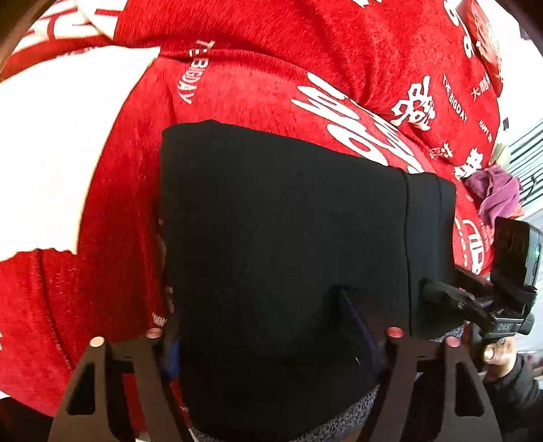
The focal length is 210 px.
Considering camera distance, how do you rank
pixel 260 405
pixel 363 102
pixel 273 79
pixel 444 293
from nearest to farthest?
pixel 260 405, pixel 444 293, pixel 273 79, pixel 363 102

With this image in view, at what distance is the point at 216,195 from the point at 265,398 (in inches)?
4.41

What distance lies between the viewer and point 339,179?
0.430 ft

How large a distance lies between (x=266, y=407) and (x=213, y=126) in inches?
6.58

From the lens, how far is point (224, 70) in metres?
0.288

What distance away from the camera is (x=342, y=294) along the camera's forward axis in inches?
4.18

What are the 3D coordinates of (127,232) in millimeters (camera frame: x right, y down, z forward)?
(-99, 7, 123)

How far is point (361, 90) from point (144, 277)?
53.0 cm

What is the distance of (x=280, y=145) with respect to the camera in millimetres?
128

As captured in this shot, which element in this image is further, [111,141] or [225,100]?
[225,100]

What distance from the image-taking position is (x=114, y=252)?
0.112m

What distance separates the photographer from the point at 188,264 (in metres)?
0.097

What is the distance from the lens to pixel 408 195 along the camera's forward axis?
0.145 metres

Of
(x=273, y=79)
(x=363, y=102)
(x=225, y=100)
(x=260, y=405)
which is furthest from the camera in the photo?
(x=363, y=102)

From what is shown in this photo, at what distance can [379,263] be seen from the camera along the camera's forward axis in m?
0.123

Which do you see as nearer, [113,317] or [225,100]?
[113,317]

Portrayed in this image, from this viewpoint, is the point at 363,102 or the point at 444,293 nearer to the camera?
the point at 444,293

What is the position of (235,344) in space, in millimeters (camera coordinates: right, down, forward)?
(-17, 59, 90)

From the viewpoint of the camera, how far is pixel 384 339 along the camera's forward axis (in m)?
0.066

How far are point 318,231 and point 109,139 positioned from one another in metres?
0.189

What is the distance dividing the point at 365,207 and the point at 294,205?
5.0cm

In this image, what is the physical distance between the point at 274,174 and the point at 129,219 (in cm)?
10.5

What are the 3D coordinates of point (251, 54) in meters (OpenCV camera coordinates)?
(-0.037, -0.300, 0.297)
